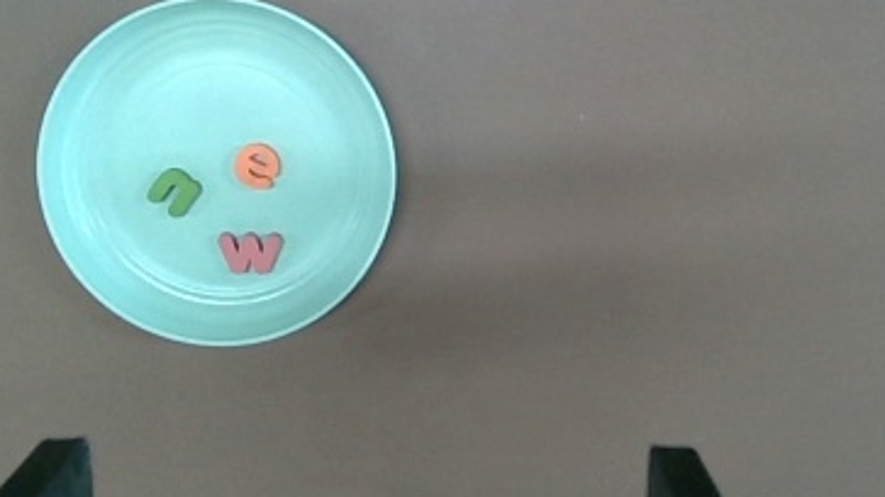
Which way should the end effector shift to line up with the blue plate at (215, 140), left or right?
The blue plate? left.
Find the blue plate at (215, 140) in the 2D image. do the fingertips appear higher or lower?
The fingertips are lower in the 2D image.
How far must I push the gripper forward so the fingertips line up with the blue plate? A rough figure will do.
Roughly 381 millimeters.
